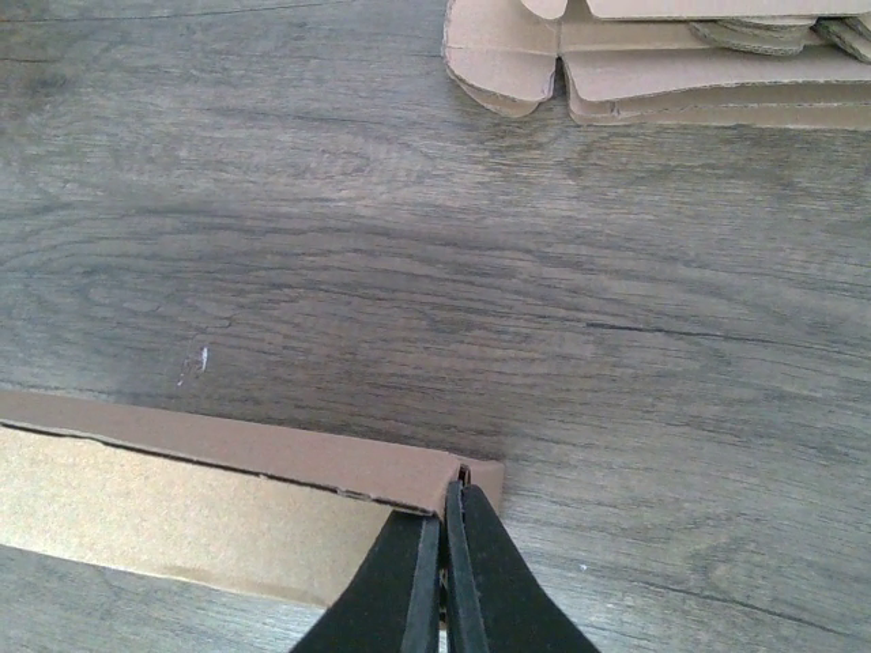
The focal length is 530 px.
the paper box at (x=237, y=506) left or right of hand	left
